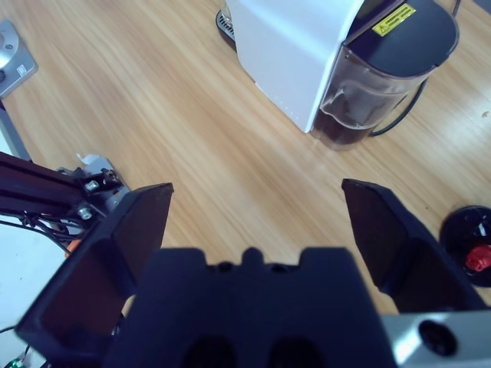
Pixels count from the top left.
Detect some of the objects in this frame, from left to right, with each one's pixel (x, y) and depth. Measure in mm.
- silver electronic device: [17, 64]; 422 mm
- white coffee machine: [337, 68]; 221 mm
- black round container: [466, 228]; 307 mm

